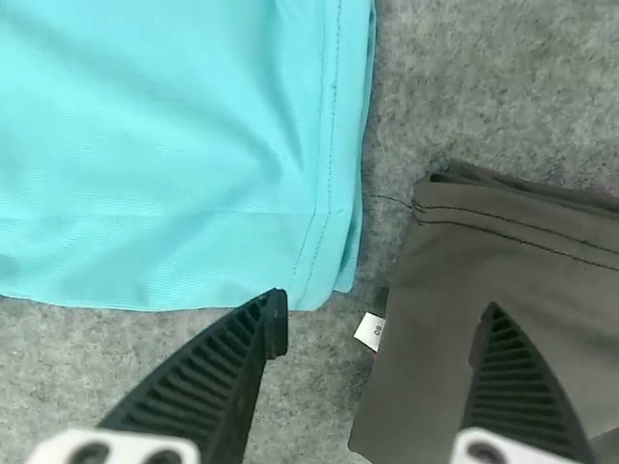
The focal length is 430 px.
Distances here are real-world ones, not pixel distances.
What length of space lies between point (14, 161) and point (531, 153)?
233 mm

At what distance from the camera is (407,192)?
0.668 feet

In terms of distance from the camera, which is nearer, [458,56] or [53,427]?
[458,56]

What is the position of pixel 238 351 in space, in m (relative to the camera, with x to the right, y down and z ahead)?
(-0.019, 0.028, 0.104)

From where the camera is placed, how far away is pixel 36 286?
8.33 inches

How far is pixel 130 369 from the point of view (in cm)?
23.1

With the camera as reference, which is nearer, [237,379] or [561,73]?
[237,379]

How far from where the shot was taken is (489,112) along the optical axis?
0.19m

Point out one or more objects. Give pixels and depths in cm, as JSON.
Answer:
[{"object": "dark olive shirt", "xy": [484, 291], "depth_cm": 18.6}]

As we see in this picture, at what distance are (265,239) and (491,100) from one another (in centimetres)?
11.9

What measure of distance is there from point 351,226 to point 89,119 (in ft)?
0.41

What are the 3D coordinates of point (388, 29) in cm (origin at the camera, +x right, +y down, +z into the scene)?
(2.9, -8.4, 18.1)

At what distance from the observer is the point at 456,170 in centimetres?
19.5

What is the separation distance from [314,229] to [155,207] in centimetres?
7.4

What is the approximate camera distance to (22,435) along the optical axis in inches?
9.60

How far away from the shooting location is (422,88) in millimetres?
189

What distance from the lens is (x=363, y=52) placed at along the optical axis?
18.0cm
